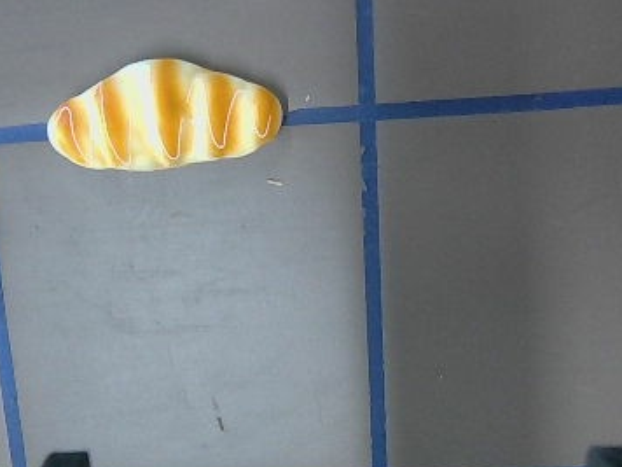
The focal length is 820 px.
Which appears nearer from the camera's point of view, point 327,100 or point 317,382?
point 327,100

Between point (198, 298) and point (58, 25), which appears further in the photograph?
point (198, 298)

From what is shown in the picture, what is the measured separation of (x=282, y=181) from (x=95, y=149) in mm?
112

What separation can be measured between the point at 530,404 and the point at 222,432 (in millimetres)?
199

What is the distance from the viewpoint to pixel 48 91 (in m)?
0.489

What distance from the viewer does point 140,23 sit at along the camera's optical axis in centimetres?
48.1

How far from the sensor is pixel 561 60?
48.3 cm

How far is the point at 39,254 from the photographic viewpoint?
0.509 metres

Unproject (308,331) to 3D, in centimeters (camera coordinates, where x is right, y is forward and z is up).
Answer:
(-0.2, 51.7, -6.2)

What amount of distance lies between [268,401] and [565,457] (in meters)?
0.196

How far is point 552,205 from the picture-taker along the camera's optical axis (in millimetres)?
500

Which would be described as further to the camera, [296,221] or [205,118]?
[296,221]

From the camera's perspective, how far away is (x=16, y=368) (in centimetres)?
52.5

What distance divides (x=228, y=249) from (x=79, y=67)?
14.0cm

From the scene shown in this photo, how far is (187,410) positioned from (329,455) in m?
0.098

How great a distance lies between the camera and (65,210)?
504 millimetres

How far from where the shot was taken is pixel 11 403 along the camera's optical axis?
529 millimetres

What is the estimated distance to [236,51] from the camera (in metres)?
0.484

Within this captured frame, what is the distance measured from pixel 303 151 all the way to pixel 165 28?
0.355ft

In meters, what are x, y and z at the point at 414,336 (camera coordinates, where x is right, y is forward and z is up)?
(0.065, 0.517, -0.065)

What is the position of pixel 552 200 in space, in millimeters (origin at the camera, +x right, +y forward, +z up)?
(145, 499, 20)
